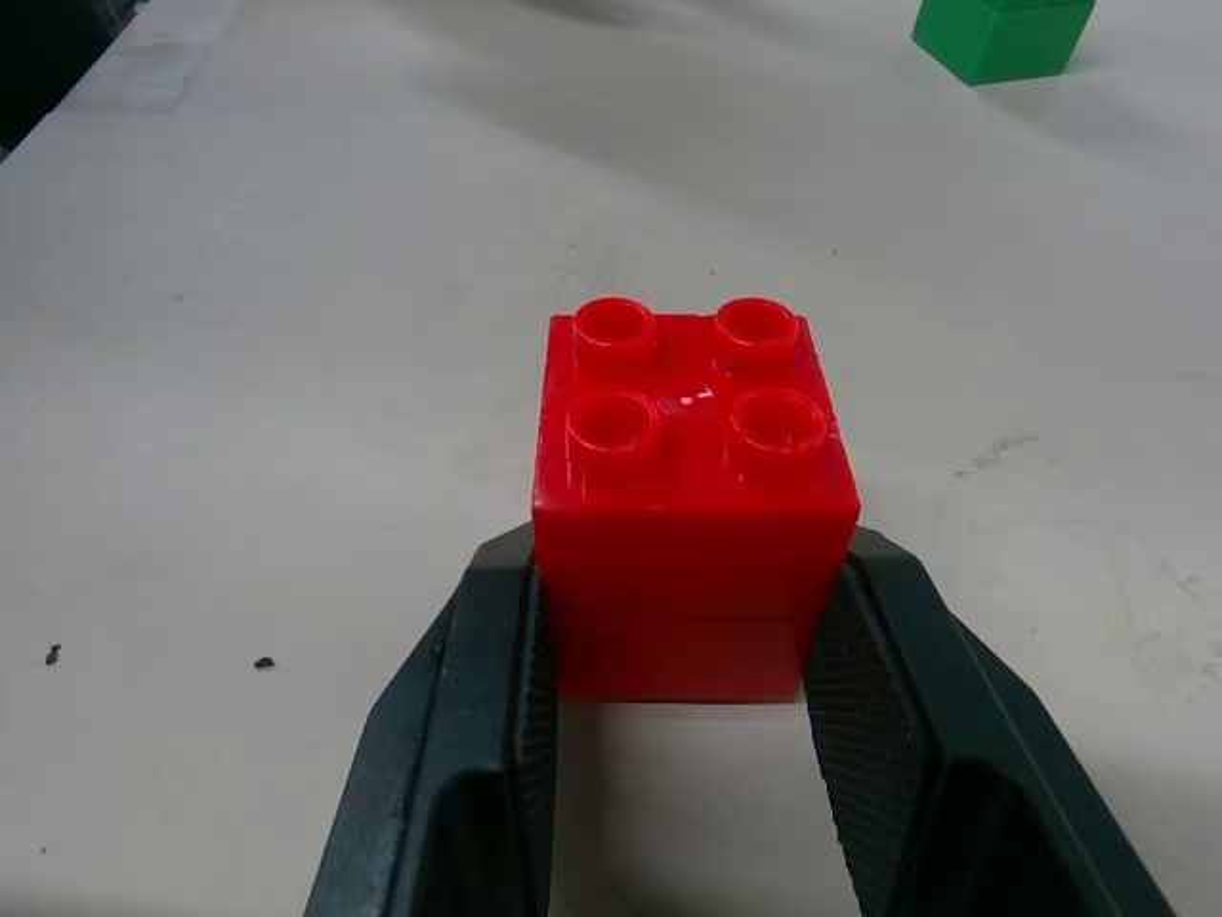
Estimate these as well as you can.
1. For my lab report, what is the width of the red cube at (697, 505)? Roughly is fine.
approximately 3 cm
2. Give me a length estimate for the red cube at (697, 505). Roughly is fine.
approximately 4 cm
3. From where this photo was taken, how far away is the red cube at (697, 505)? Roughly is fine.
approximately 7 cm
